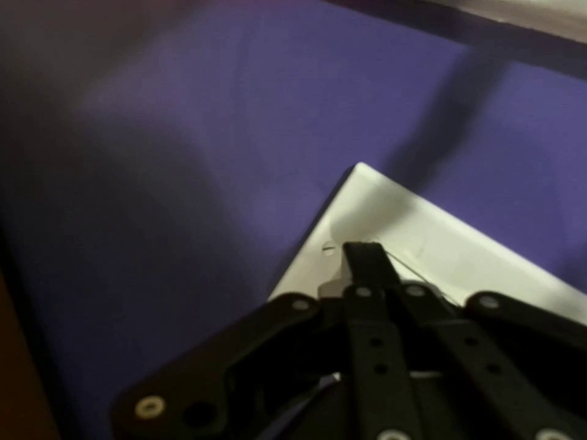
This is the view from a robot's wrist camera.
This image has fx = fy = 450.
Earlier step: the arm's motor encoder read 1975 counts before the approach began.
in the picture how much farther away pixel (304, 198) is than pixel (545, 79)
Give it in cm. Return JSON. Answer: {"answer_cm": 4.9}
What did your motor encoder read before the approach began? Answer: 1975 counts
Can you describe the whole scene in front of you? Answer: Your black, screw-studded gripper reaches in from the bottom of the view and covers part of a flat white plate. The plate lies against a purple-blue surface crossed by soft shadows. A pale edge shows at the top right, and there is a dark brownish area at the lower left.
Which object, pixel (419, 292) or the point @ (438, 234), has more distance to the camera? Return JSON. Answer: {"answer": "point @ (438, 234)"}
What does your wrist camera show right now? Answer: A black gripper is held over a white plate with a screw near its corner, against a purple-blue surface.
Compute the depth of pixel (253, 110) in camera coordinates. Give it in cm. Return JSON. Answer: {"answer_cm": 24.6}
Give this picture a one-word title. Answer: Gripper
